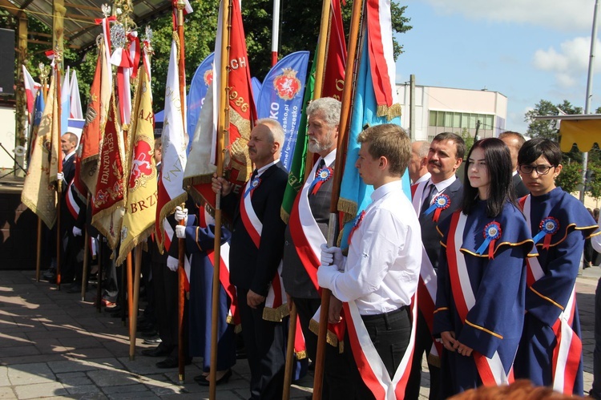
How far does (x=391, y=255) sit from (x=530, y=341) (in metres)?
1.11

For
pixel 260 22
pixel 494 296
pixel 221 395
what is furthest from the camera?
pixel 260 22

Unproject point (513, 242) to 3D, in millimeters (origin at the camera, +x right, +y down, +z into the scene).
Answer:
(1096, 219, 3352)

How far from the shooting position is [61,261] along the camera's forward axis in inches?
386

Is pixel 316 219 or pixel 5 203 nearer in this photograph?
pixel 316 219

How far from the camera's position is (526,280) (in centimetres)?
363

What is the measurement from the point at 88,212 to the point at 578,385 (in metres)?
6.42

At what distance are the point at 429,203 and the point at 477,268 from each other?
114 centimetres

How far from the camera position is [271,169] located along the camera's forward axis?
15.4 ft

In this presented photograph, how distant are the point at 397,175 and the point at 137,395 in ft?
9.59

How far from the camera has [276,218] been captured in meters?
4.48

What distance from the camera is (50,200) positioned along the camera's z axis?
973cm

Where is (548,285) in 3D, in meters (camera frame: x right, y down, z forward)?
(1.41, 0.49, 3.70)

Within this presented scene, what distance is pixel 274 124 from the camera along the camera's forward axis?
15.7 ft

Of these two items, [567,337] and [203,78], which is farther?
[203,78]

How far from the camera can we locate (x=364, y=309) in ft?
11.0

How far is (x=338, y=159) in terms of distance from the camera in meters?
3.73

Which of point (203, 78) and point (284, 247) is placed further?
point (203, 78)

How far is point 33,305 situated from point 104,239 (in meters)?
1.20

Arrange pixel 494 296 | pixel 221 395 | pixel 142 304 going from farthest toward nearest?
pixel 142 304 > pixel 221 395 > pixel 494 296

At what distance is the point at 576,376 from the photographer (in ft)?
12.3

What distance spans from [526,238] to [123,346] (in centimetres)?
448

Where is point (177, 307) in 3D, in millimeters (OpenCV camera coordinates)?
(-1110, 969, 5871)
